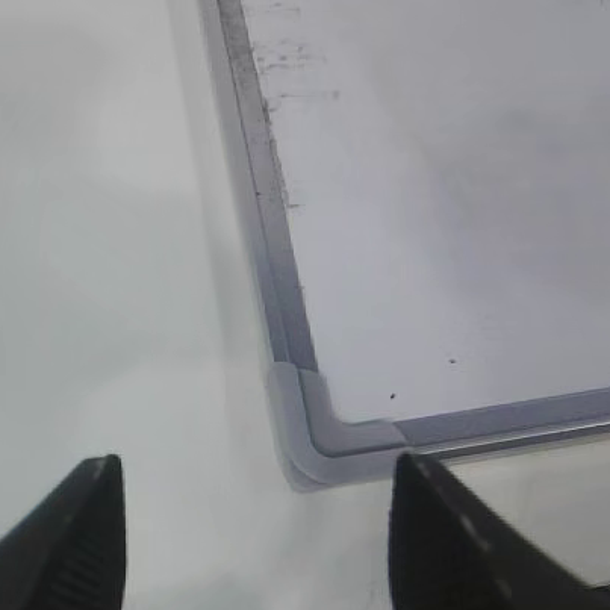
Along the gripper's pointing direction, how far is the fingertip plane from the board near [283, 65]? around 242mm
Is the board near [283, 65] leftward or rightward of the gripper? right
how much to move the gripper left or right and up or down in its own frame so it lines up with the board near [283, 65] right by 12mm; up by 60mm
